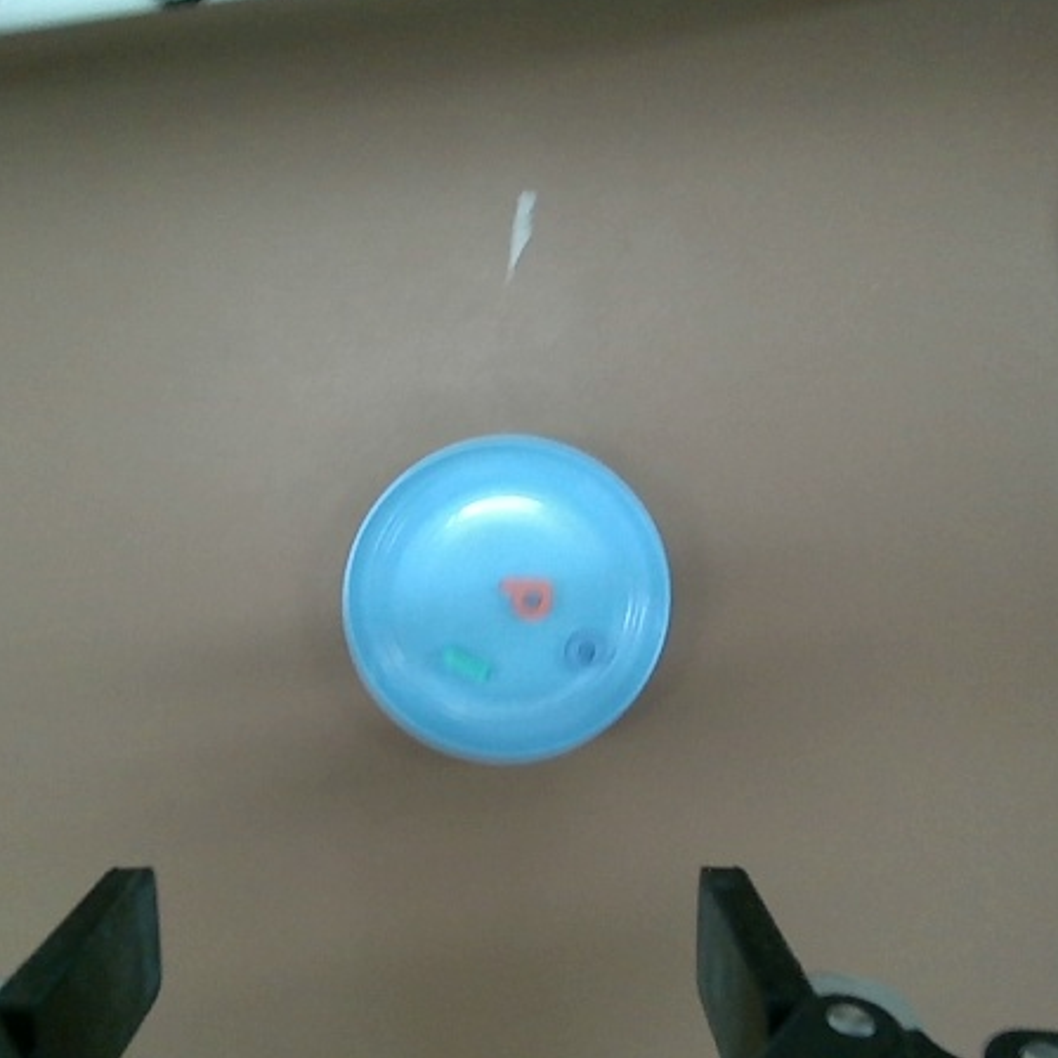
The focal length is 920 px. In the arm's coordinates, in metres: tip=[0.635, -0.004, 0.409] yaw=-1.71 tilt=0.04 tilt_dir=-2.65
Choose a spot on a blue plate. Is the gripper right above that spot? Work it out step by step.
Blue plate: at (435, 558)
Spot straight below the gripper: (458, 564)
Error right in the image ≈ -0.014 m
Error up in the image ≈ 0.004 m
Image right, in the arm's axes = (cos(yaw), sin(yaw)) = (cos(-1.71), sin(-1.71)) = (-0.139, -0.990)
Image up, in the arm's axes = (-sin(yaw), cos(yaw)) = (0.990, -0.139)
Move = error right · image right + error up · image up = -0.014 · (-0.139, -0.990) + 0.004 · (0.990, -0.139) = (0.006, 0.013) m
Target = tip + move = (0.635, -0.004) + (0.006, 0.013) = (0.641, 0.009) m
Distance to move = √(0.006² + 0.013²) = 0.014 m
Lined up (within 0.02 m)? 0.014 < 0.02, so yes
